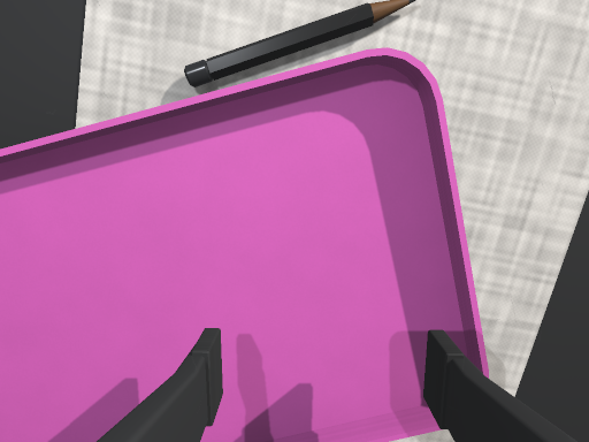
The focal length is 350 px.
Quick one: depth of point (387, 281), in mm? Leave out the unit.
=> 145
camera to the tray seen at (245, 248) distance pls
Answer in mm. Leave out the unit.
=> 142
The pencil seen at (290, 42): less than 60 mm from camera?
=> no
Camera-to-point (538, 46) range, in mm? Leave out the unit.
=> 131
